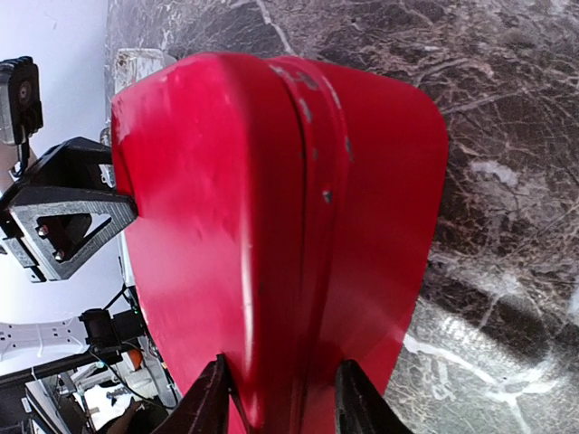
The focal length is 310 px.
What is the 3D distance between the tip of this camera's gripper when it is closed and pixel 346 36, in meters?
0.12

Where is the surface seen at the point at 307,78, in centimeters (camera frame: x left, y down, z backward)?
(-0.6, -3.1, -6.5)

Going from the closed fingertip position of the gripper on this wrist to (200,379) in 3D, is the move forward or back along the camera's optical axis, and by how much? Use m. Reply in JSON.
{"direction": "back", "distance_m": 0.017}

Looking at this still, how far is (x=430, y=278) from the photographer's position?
10.0 cm

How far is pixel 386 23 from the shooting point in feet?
0.30

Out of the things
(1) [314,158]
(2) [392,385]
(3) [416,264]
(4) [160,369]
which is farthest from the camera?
(4) [160,369]

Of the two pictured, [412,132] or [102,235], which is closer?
[412,132]

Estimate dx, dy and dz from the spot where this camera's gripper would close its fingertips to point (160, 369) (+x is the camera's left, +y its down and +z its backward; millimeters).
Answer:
(280, 301, -533)

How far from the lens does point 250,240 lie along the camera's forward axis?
62mm

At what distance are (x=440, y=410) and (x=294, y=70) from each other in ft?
0.45

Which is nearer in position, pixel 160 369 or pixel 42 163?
pixel 42 163

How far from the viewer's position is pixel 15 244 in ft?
0.50

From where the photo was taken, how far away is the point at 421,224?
8.9 centimetres

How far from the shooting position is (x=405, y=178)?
0.08 metres

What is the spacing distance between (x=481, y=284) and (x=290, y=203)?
7.2 centimetres

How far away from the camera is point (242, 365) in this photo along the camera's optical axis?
0.246ft

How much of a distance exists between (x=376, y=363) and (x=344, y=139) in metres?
0.09

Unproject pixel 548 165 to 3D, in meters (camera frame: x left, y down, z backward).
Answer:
(-0.074, -0.014, -0.062)

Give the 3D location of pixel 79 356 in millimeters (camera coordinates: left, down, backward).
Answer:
(592, 408, -713)

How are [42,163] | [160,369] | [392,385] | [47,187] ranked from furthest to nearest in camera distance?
[160,369], [42,163], [47,187], [392,385]

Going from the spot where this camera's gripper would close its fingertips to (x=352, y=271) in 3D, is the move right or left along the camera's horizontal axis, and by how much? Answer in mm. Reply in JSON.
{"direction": "right", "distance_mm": 18}

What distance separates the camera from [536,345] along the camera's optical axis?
70 millimetres

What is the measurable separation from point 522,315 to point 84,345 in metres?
0.63

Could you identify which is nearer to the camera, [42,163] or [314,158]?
[314,158]

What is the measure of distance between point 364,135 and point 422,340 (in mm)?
86

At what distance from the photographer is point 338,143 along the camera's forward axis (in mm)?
65
